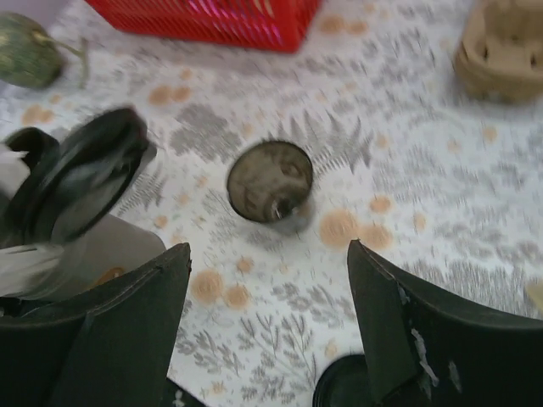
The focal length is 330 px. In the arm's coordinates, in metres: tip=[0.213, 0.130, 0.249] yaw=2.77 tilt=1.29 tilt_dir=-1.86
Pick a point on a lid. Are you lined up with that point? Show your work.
Lid: at (80, 178)
Going straight down, the gripper lands at: (331, 308)
Offset right in the image ≈ -0.078 m
Offset up in the image ≈ 0.029 m
Image right, in the arm's axes = (cos(yaw), sin(yaw)) = (cos(2.77), sin(2.77)) = (-0.932, 0.363)
Image up, in the arm's axes = (-sin(yaw), cos(yaw)) = (-0.363, -0.932)
Move = offset right × image right + offset up × image up = -0.078 × (-0.932, 0.363) + 0.029 × (-0.363, -0.932) = (0.062, -0.055) m
New position = tip + move = (0.213, 0.130) + (0.062, -0.055) = (0.275, 0.075) m
Length of the move = √(0.062² + (-0.055)²) = 0.083 m
Lined up (within 0.02 m)? 0.083 ≥ 0.02, so no
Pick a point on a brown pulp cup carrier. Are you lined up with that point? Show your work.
Brown pulp cup carrier: at (498, 58)
Going straight down, the gripper lands at: (331, 308)
Offset right in the image ≈ 0.203 m
Offset up in the image ≈ 0.251 m
Image right, in the arm's axes = (cos(yaw), sin(yaw)) = (cos(2.77), sin(2.77)) = (-0.932, 0.363)
Image up, in the arm's axes = (-sin(yaw), cos(yaw)) = (-0.363, -0.932)
Move = offset right × image right + offset up × image up = 0.203 × (-0.932, 0.363) + 0.251 × (-0.363, -0.932) = (-0.280, -0.160) m
New position = tip + move = (0.213, 0.130) + (-0.280, -0.160) = (-0.067, -0.030) m
Length of the move = √((-0.280)² + (-0.160)²) = 0.322 m
Lined up (within 0.02 m)? 0.322 ≥ 0.02, so no
